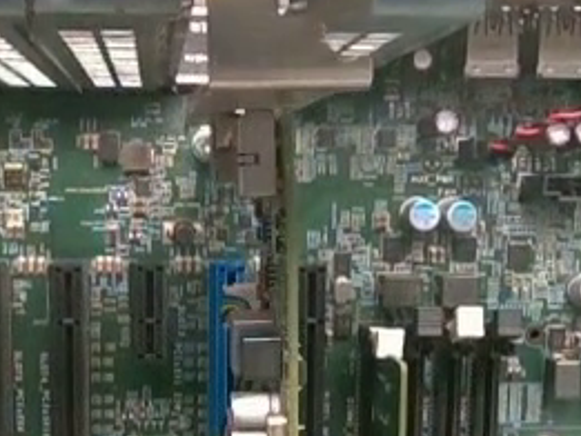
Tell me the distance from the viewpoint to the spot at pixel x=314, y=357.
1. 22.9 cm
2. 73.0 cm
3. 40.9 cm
1

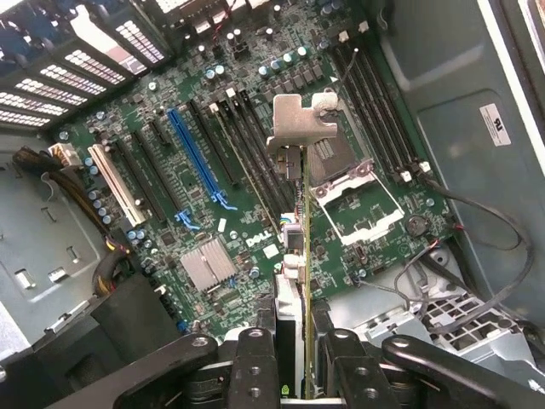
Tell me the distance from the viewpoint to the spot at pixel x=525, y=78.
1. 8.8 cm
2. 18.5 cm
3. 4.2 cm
2

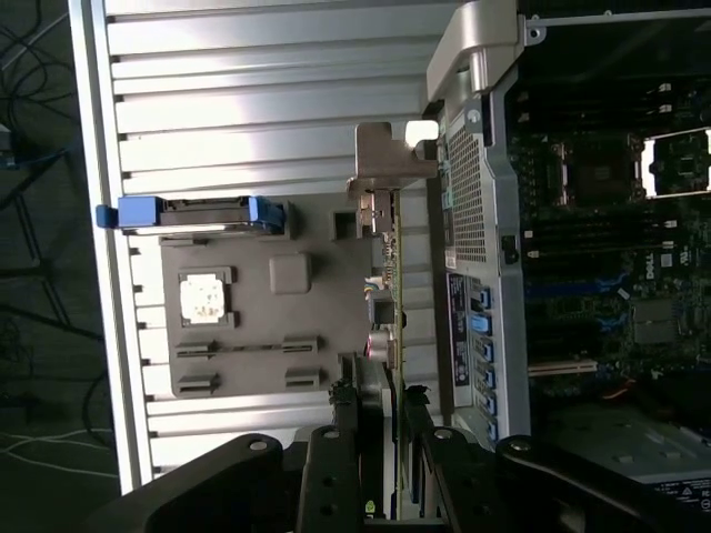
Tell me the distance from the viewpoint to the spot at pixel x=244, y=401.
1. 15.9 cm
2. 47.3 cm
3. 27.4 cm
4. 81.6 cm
2

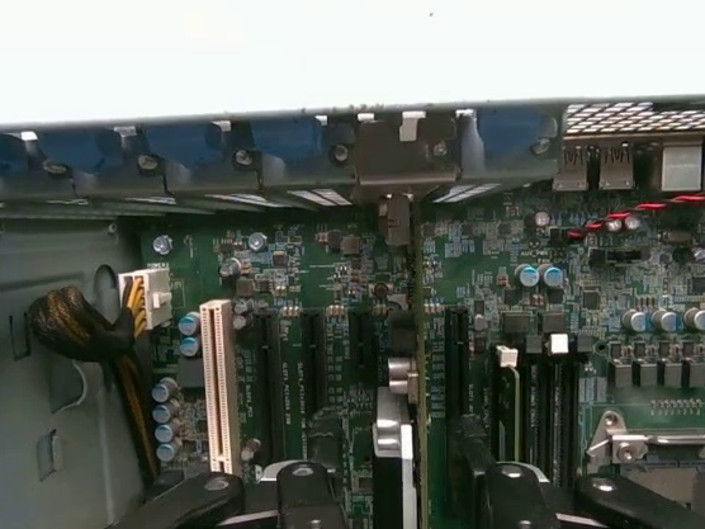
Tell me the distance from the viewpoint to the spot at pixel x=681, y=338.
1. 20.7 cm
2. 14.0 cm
1

